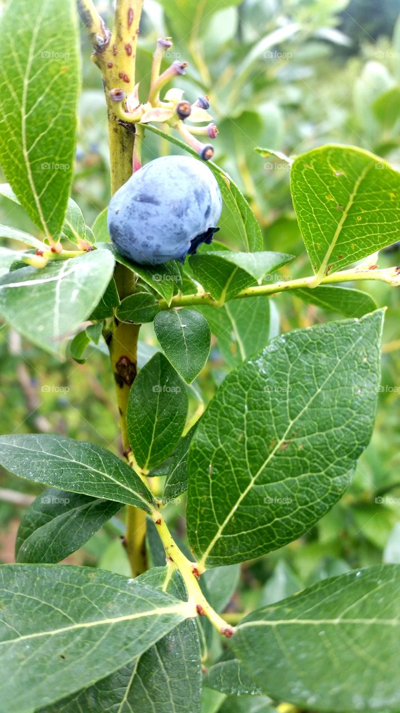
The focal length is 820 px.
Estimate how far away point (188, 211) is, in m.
0.10
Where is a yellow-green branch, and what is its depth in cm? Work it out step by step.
Location: (287, 287)
Edges: (159, 303), (399, 272)
Size in pixels = √((399 - 159)² + (303 - 272)²) = 242 px
Physical size ≈ 3.4 cm
Depth = focal length × physical size / size in pixels = 820 × 3.4 / 242 = 11.5 cm
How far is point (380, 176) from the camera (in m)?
0.10
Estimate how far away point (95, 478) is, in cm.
10.9
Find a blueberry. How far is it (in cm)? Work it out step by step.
Location: (165, 210)
Edges: (117, 247), (212, 173)
Size in pixels = √((212 - 117)² + (247 - 173)²) = 120 px
Physical size ≈ 1.5 cm
Depth = focal length × physical size / size in pixels = 820 × 1.5 / 120 = 10.2 cm
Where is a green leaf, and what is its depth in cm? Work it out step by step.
Location: (283, 440)
Edges: (202, 562), (379, 310)
Size in pixels = √((379 - 202)² + (562 - 310)²) = 308 px
Physical size ≈ 3.6 cm
Depth = focal length × physical size / size in pixels = 820 × 3.6 / 308 = 9.6 cm
